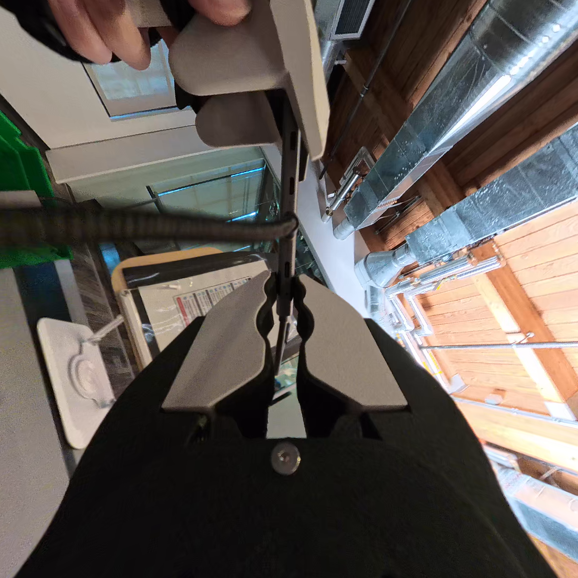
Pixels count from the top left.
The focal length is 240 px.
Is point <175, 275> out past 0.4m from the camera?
Yes
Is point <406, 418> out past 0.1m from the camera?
No
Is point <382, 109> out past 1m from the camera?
Yes
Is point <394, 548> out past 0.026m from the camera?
Yes
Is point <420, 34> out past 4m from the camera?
No
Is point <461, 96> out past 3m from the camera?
No
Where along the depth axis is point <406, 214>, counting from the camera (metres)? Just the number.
2.95
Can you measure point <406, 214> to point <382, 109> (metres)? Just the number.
1.15
